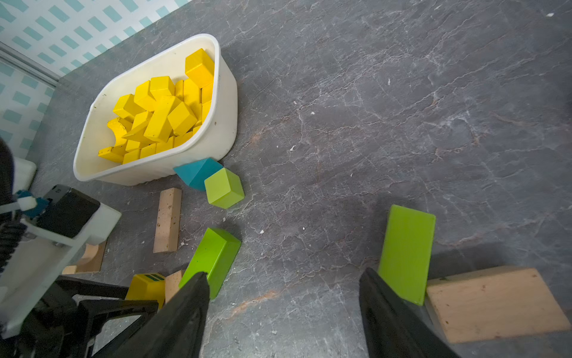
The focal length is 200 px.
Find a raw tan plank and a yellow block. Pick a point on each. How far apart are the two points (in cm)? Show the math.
Raw tan plank: pixel (169, 200), depth ~ 26.5 cm
Yellow block: pixel (126, 109), depth ~ 32.8 cm
Difference across the image ~ 16.9 cm
Depth difference = 32.8 - 26.5 = 6.3 cm
Straight-line distance = sqrt(difference across the image**2 + depth difference**2) = sqrt(16.9**2 + 6.3**2) = 18.0 cm
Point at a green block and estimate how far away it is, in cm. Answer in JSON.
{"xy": [406, 252], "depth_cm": 14.4}
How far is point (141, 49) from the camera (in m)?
0.478
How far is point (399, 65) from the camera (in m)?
0.223
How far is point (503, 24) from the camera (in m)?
0.197
